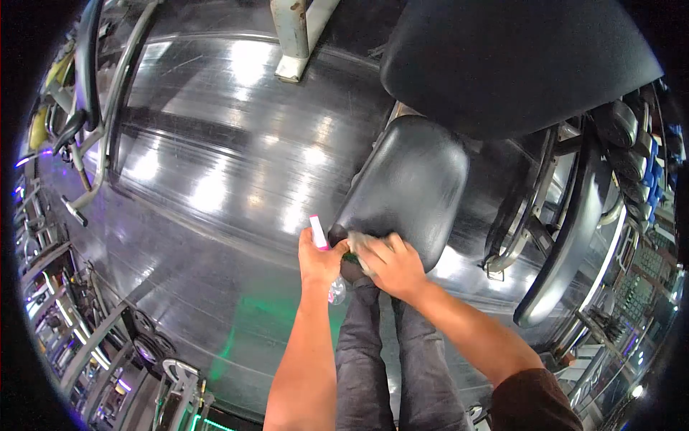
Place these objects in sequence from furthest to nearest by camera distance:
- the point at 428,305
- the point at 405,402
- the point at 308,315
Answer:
the point at 405,402 → the point at 428,305 → the point at 308,315

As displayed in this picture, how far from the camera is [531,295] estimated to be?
626 millimetres

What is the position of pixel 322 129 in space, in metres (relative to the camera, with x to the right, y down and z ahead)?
(-0.120, -0.327, 0.776)

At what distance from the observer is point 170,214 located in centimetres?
84.3

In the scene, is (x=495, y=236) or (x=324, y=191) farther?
(x=495, y=236)

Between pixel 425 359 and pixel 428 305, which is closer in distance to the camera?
pixel 428 305

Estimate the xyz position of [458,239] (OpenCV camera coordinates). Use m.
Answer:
(0.487, 0.106, 0.956)

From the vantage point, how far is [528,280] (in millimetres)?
1104

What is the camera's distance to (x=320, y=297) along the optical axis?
332mm

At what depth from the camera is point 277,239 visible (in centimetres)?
87.9

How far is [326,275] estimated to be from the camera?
1.171 feet

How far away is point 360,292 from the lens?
0.838m

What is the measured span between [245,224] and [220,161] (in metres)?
0.298

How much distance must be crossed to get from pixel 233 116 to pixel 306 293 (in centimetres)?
80.5

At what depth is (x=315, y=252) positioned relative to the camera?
380mm

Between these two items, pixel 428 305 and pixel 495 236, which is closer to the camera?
pixel 428 305

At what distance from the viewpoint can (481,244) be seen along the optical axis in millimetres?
978

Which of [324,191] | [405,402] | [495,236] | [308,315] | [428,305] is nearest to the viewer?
[308,315]

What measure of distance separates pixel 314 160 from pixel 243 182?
319mm

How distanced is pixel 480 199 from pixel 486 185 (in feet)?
0.273

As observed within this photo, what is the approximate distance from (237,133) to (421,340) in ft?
3.268

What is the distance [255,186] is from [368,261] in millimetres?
653

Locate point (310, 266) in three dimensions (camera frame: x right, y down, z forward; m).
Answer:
(-0.073, 0.083, 0.360)
